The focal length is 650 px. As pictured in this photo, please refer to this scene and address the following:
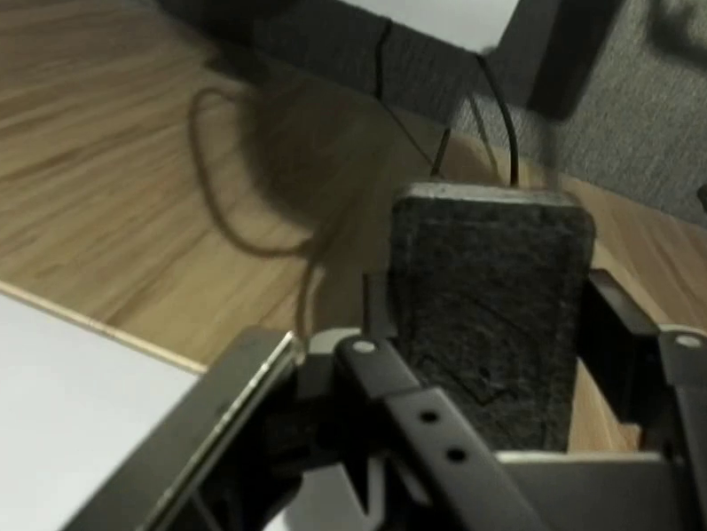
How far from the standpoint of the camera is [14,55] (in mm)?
816

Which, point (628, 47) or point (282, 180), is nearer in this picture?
point (282, 180)

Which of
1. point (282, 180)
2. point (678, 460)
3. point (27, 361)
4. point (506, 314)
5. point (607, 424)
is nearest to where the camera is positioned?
point (678, 460)

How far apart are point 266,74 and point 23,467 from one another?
859 mm

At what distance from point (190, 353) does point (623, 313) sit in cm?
36.8

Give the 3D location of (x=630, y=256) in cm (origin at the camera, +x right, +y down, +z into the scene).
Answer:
(40.7, -1.4, 94.4)

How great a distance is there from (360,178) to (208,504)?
76.5cm

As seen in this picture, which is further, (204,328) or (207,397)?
(204,328)

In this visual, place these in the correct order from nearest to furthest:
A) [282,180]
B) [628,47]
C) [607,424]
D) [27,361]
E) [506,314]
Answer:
[506,314] < [27,361] < [607,424] < [282,180] < [628,47]

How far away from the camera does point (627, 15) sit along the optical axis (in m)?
1.043

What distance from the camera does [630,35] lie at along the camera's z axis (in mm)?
1055

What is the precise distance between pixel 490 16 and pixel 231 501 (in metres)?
0.288

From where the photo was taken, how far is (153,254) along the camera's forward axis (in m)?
0.548

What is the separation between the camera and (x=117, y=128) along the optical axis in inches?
28.88

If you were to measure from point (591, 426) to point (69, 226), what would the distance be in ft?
1.545

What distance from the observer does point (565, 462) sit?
95 millimetres

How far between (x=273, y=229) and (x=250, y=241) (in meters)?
0.040

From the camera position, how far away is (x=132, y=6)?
3.926 ft

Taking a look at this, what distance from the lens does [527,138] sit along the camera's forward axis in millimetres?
1164

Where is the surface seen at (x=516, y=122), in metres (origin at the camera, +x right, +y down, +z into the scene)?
(0.294, -0.259, 1.155)

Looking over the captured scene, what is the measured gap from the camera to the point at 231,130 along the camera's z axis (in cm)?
83.9

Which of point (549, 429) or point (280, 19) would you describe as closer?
point (549, 429)

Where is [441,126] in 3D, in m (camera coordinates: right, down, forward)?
(0.161, -0.254, 1.175)
